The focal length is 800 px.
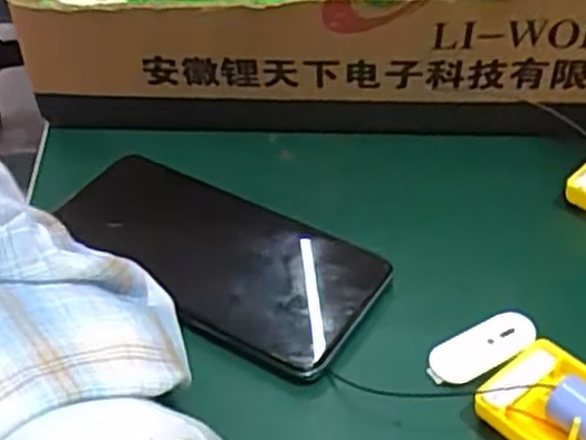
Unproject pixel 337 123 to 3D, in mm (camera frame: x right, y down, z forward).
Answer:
(25, -53, 436)

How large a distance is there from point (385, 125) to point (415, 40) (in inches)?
2.32

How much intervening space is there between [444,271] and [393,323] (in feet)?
0.127

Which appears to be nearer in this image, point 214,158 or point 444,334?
point 444,334

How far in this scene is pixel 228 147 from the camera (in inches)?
17.53

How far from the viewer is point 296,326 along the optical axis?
33.1cm

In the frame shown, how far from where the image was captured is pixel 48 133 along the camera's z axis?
45.3cm

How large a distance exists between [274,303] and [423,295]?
0.068 meters

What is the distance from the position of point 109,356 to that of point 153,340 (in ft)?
0.083

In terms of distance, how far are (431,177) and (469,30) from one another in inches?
3.10

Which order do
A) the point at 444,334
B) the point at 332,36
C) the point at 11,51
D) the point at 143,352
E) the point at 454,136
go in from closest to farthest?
the point at 143,352 → the point at 444,334 → the point at 332,36 → the point at 454,136 → the point at 11,51

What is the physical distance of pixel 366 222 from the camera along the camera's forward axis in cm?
40.7

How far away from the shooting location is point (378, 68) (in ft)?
1.333

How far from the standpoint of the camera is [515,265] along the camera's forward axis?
368 millimetres

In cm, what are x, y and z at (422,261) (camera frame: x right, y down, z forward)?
(6.0, 2.0, 37.2)

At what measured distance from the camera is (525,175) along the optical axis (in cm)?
41.6

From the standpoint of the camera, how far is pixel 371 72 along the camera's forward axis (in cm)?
40.8

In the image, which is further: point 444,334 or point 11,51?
point 11,51

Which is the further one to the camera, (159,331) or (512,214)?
(512,214)

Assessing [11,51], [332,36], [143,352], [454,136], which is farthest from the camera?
[11,51]

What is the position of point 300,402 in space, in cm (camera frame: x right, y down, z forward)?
(0.3, 7.3, 32.2)

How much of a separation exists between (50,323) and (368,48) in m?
0.218

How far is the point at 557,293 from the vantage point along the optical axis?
0.356m
